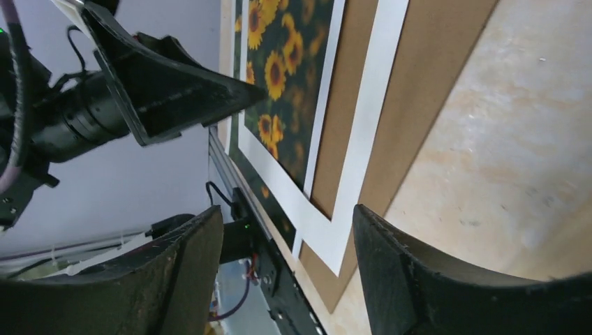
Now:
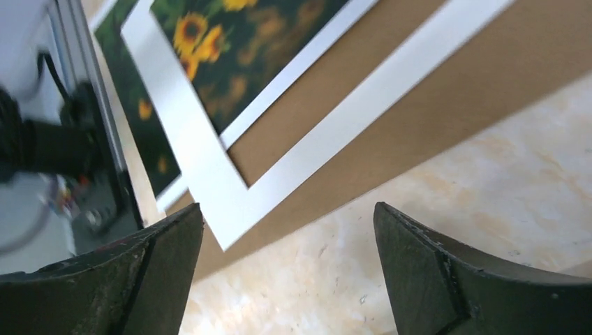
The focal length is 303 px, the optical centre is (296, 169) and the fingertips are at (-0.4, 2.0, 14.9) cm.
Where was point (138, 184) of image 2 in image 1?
[281, 246]
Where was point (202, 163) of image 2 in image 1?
[302, 215]
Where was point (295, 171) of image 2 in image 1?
[349, 195]
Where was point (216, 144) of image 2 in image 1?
[303, 197]
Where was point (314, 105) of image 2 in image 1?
[339, 138]
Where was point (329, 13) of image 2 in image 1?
[319, 68]
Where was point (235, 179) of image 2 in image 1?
[323, 217]
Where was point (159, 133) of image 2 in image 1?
[276, 204]
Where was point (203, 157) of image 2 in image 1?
[301, 210]
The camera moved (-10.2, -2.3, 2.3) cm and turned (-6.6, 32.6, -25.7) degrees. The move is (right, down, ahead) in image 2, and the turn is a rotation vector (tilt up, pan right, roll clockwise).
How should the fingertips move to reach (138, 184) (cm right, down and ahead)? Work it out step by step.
In image 1: (281, 246)
Lens distortion: small
Corrected for the turn = (281, 246) rotated by (6.6, -32.6, 25.7) degrees = (55, 162)
Disparity in x = 55 - 138 = -83 px
Pixels from centre = 55 - 296 = -241 px
Depth = (focal length · move right - pixels from centre · move ahead) / disparity = (303 · (-10.2) - (-241) · 2.3) / (-83) = (-3090.6 - (-554.3)) / (-83) = -2536.3 / (-83) = 30.6 cm
Right of the camera = (x - centre x) · depth / focal length = (138 - 296) · 30.6 / 303 = -16.0 cm
Down from the camera = (y - centre y) · depth / focal length = (184 - 169) · 30.6 / 303 = 1.5 cm
From the fingertips = (right, down, depth) - fingertips = (-16.0, 1.5, 30.6) - (-0.4, 2.0, 14.9) = (-15.6, -0.5, 15.7) cm
Between the fingers? no
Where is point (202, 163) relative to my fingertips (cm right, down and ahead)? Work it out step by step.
In image 1: (302, 215)
Lens distortion: small
Corrected for the turn = (302, 215) rotated by (6.6, -32.6, 25.7) degrees = (100, 139)
Disparity in x = 100 - 202 = -102 px
Pixels from centre = 100 - 296 = -196 px
Depth = (focal length · move right - pixels from centre · move ahead) / disparity = (303 · (-10.2) - (-196) · 2.3) / (-102) = (-3090.6 - (-450.8)) / (-102) = -2639.8 / (-102) = 25.9 cm
Right of the camera = (x - centre x) · depth / focal length = (202 - 296) · 25.9 / 303 = -8.0 cm
Down from the camera = (y - centre y) · depth / focal length = (163 - 169) · 25.9 / 303 = -0.5 cm
From the fingertips = (right, down, depth) - fingertips = (-8.0, -0.5, 25.9) - (-0.4, 2.0, 14.9) = (-7.6, -2.5, 11.0) cm
Between the fingers? no
